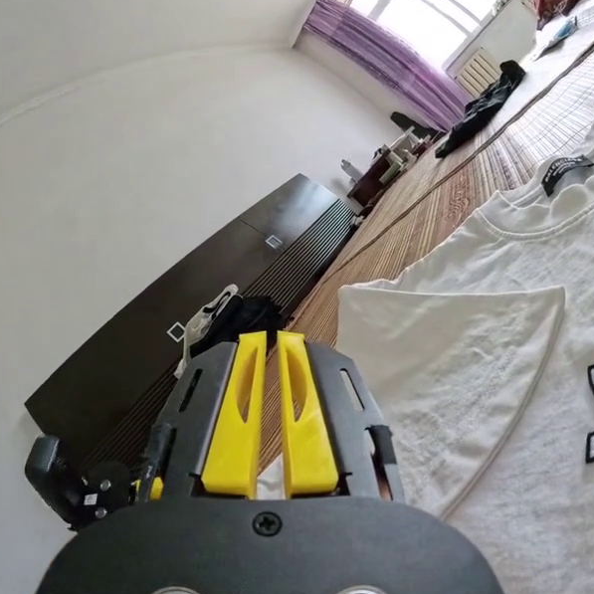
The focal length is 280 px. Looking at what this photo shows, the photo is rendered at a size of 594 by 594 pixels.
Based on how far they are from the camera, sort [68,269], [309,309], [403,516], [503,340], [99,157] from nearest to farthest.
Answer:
[403,516], [503,340], [309,309], [68,269], [99,157]

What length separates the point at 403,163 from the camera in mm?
2045

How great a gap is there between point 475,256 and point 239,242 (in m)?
1.61

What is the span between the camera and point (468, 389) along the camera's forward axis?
0.576 ft

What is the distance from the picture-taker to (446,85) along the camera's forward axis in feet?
9.86

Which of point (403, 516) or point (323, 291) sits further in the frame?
point (323, 291)

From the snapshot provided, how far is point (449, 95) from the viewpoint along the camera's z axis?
3069 millimetres

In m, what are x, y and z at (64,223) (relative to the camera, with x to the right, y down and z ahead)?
(-1.440, -0.472, 1.334)

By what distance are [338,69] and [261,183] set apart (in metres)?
3.42

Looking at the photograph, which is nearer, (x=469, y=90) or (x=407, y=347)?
(x=407, y=347)

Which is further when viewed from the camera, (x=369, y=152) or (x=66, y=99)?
(x=369, y=152)

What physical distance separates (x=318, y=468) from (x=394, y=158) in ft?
8.19

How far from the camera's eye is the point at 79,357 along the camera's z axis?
3.720ft

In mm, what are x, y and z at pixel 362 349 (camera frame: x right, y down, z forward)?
(90, 71, 373)

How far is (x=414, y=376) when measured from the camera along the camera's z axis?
0.24 m

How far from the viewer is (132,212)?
1.57m

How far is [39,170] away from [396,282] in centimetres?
236.1

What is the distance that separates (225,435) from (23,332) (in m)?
1.74

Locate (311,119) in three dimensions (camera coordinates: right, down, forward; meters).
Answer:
(0.201, -2.015, 2.846)

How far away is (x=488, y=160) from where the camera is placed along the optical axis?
17.45 inches

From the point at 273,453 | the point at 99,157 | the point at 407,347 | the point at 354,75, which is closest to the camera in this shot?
the point at 407,347

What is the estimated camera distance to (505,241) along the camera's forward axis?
0.25 meters

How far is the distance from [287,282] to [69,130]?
2.16 meters
